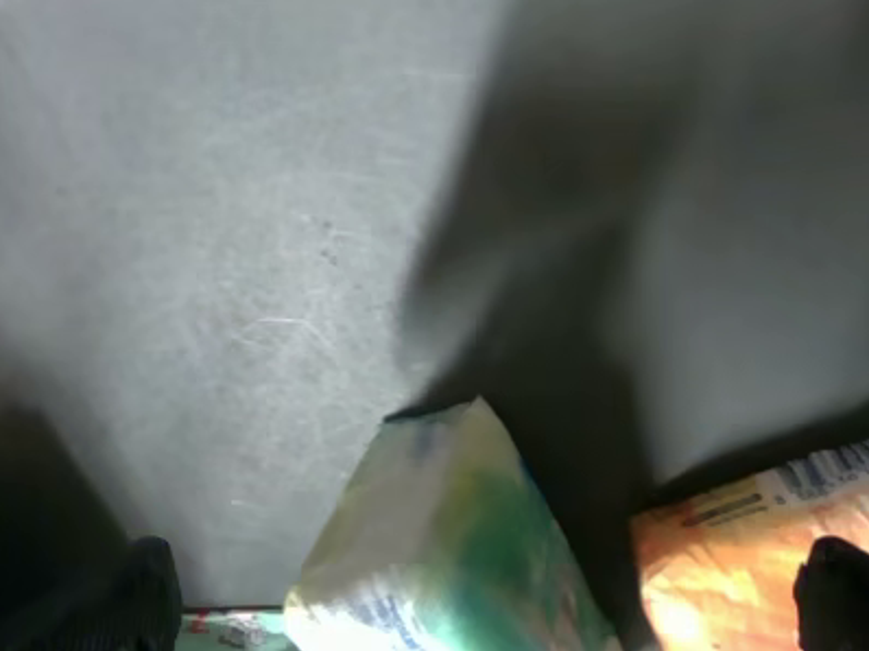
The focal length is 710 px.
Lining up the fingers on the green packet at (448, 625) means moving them 0.3 centimeters left and 0.6 centimeters down.
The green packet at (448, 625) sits 9.5 centimeters from the camera.
